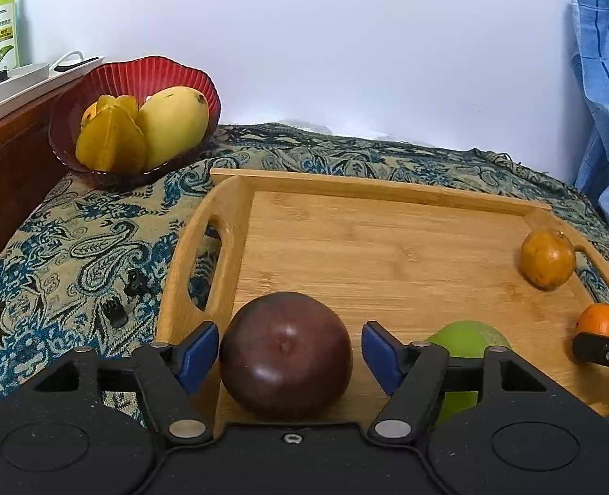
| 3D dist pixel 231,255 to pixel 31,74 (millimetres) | 381 |
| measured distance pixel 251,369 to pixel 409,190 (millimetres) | 247 |
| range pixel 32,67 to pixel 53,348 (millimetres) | 443 |
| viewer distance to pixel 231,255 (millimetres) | 245 |
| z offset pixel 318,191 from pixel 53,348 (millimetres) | 141 |
